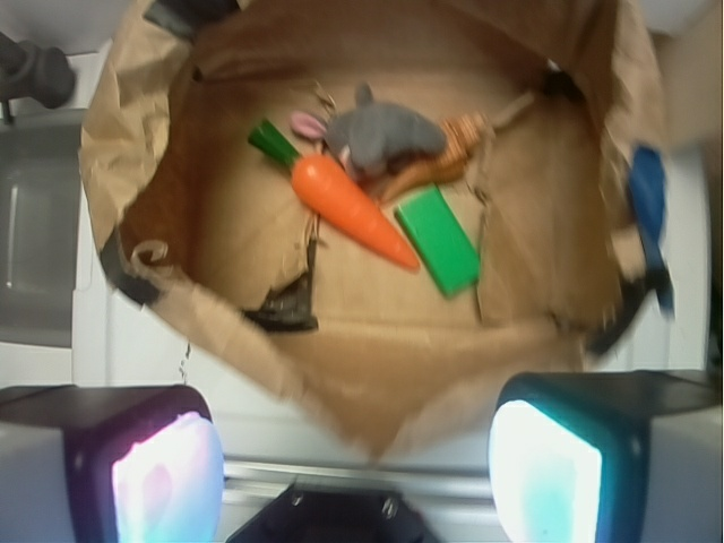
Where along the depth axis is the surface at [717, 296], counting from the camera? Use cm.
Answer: 23.7 centimeters
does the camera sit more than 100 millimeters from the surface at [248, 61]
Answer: yes
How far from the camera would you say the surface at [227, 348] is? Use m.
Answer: 0.126 meters
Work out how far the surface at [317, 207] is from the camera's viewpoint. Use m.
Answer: 0.221 meters
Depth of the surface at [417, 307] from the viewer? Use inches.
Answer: 9.4 inches
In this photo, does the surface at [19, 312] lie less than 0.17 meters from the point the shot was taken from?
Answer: no
